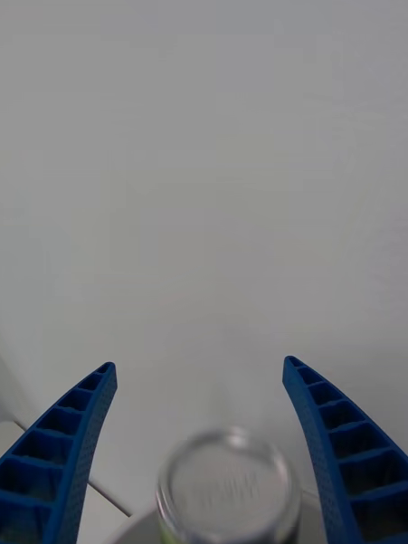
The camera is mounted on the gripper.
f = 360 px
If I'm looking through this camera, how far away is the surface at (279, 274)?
200 mm
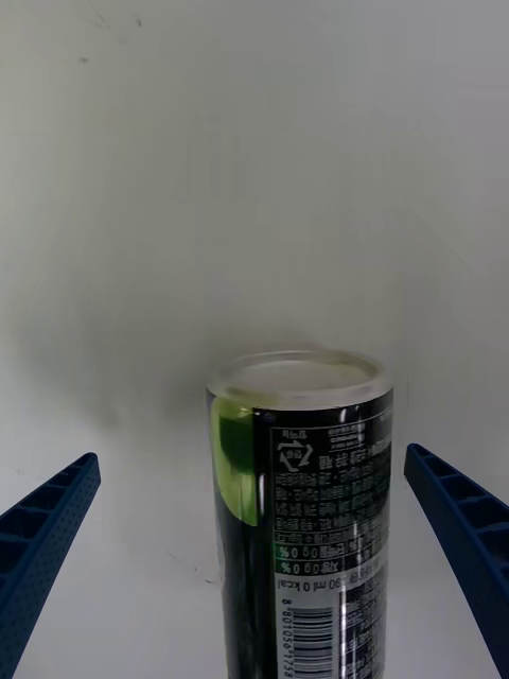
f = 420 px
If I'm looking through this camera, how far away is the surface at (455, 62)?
126 mm
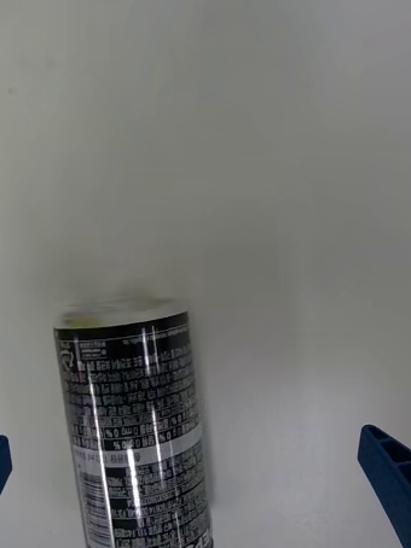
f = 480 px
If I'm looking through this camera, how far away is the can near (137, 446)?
161 mm
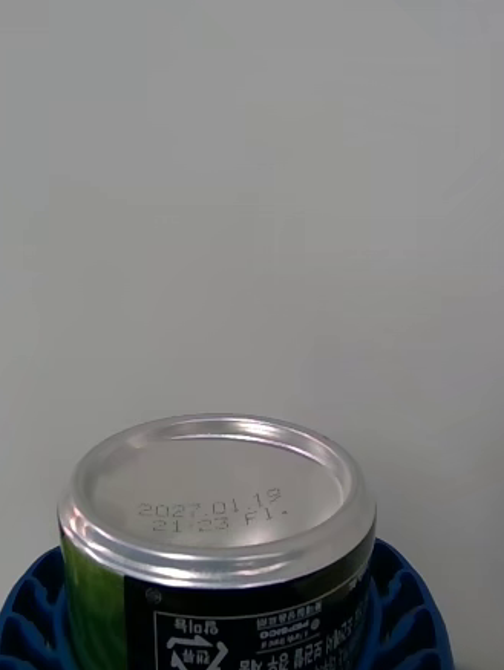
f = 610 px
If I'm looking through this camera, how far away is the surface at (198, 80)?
195 mm
